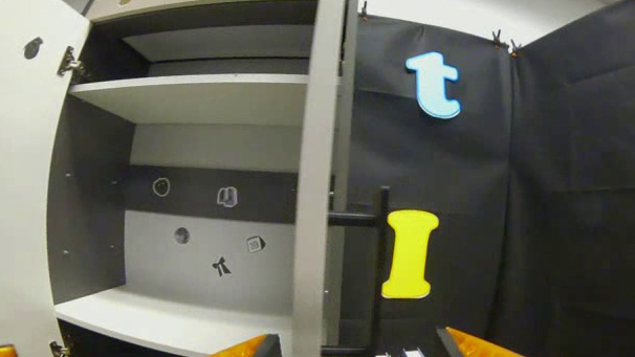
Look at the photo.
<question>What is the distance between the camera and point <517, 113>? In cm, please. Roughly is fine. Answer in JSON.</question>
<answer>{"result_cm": 105}</answer>
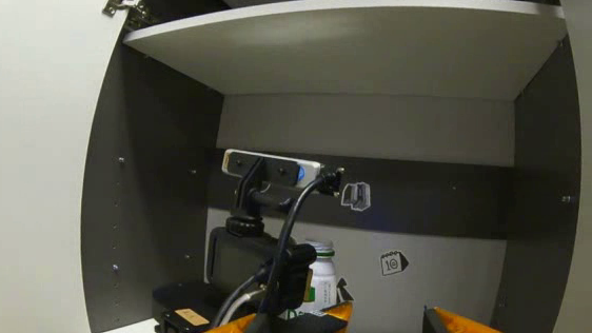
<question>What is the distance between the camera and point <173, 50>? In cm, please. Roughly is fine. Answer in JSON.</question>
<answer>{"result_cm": 39}</answer>
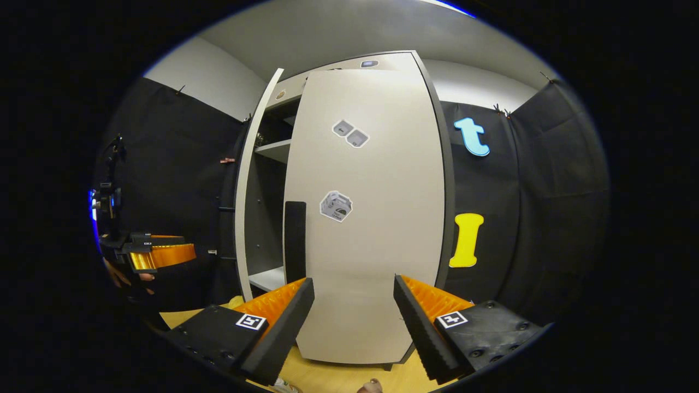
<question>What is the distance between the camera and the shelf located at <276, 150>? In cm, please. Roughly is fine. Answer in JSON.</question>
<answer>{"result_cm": 46}</answer>
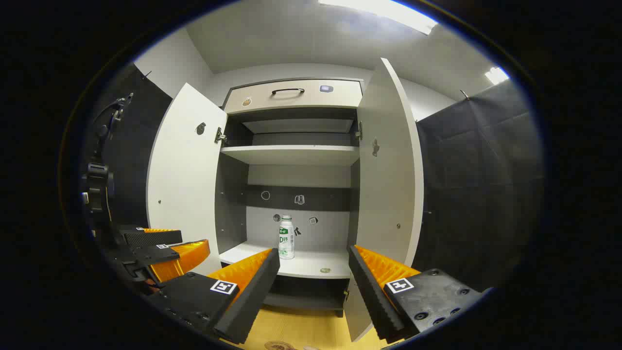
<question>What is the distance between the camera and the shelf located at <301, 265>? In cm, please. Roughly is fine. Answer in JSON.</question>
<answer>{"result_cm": 48}</answer>
